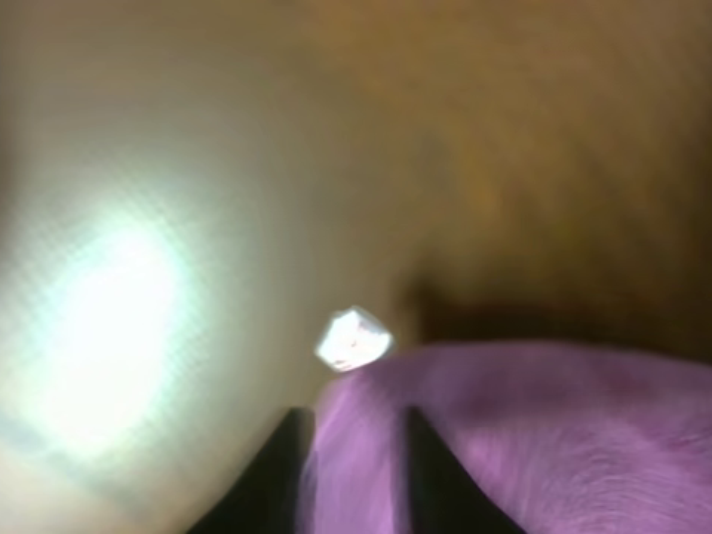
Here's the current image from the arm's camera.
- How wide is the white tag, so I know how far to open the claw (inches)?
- Roughly 1.0 in
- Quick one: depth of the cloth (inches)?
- Roughly 7.0 in
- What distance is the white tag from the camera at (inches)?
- Roughly 7.4 in
